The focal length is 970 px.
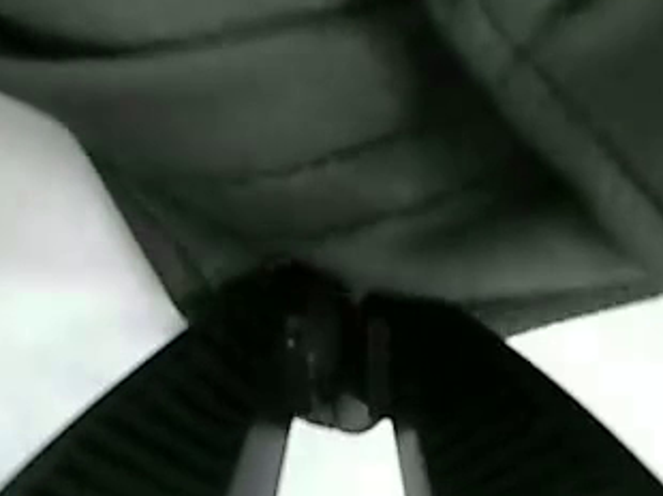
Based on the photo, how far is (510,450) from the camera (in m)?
0.10

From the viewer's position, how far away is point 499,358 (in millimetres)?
112

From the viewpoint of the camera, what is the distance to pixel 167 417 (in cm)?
10.1

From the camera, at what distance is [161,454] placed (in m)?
0.10

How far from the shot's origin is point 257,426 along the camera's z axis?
0.340 feet

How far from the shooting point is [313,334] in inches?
4.76

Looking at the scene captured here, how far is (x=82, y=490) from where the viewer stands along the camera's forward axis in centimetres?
9.1

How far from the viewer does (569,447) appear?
9.6 centimetres
